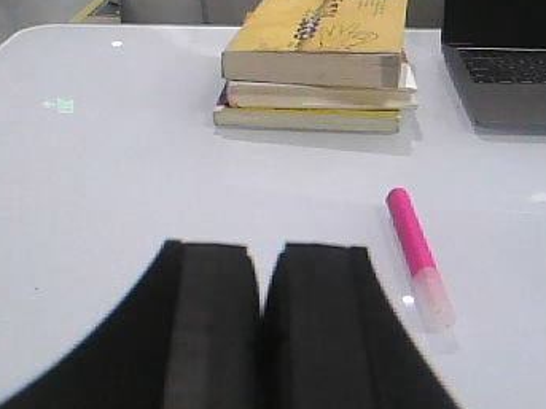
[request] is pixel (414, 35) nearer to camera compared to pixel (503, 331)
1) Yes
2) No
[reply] 2) No
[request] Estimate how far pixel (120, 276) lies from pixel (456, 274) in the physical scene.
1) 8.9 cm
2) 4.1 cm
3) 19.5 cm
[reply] 3) 19.5 cm
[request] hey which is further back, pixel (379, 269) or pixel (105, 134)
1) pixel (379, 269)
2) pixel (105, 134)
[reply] 2) pixel (105, 134)
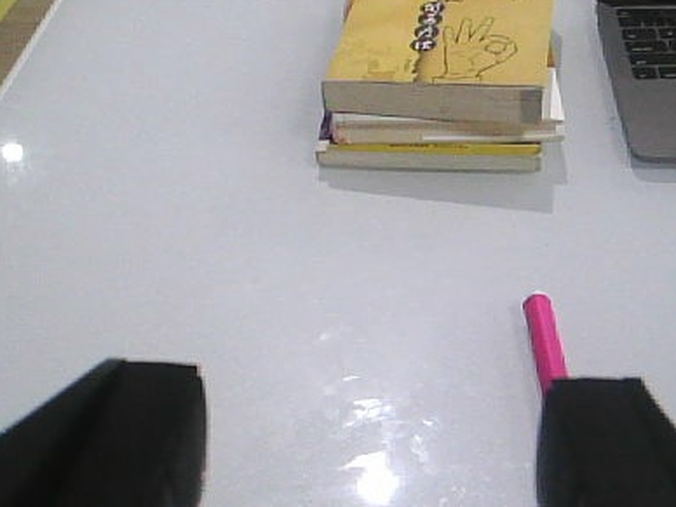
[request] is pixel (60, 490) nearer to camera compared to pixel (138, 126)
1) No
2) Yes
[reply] 2) Yes
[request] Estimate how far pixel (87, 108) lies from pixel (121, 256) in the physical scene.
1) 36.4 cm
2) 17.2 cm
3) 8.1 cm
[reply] 2) 17.2 cm
